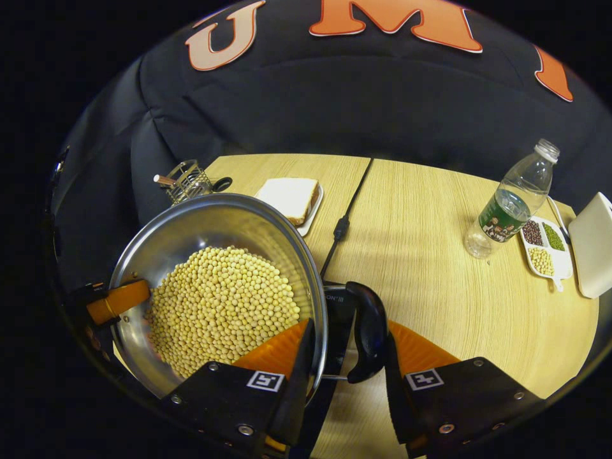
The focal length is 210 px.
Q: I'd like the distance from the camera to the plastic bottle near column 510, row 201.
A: approximately 0.142 m
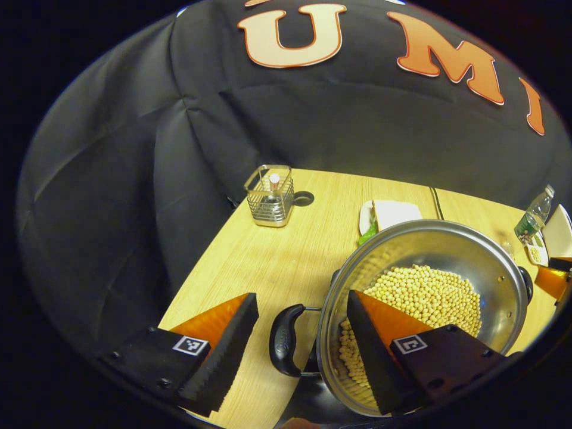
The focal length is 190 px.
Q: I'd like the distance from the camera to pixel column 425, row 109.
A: approximately 0.287 m
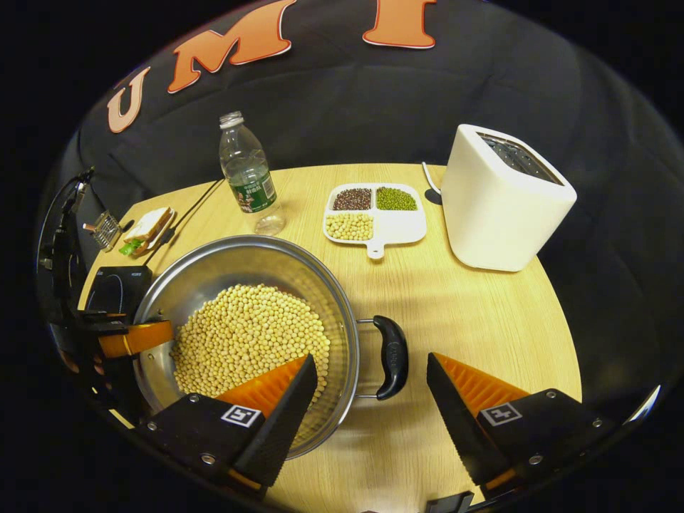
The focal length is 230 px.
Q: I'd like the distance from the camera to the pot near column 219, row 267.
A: approximately 0.232 m
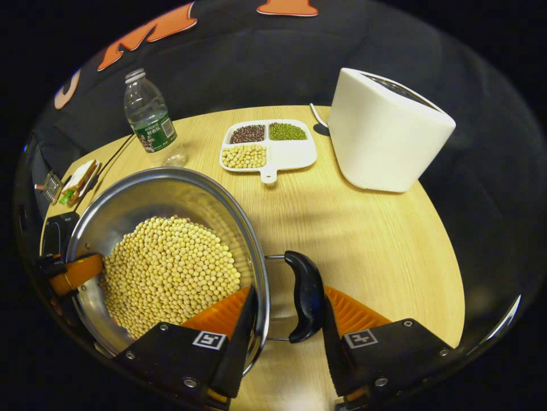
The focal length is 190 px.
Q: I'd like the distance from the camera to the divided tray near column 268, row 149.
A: approximately 0.261 m
